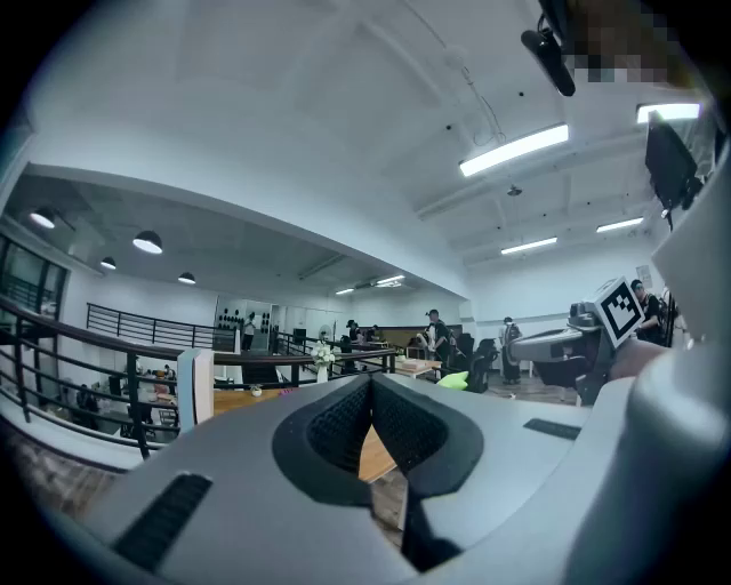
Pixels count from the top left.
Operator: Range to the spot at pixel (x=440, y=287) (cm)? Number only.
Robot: 343
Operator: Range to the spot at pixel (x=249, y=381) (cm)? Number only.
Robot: 331
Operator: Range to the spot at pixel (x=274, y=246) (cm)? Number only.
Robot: 409
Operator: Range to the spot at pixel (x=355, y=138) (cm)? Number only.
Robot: 188
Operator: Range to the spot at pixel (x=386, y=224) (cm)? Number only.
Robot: 244
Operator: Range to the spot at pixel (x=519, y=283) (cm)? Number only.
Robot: 371
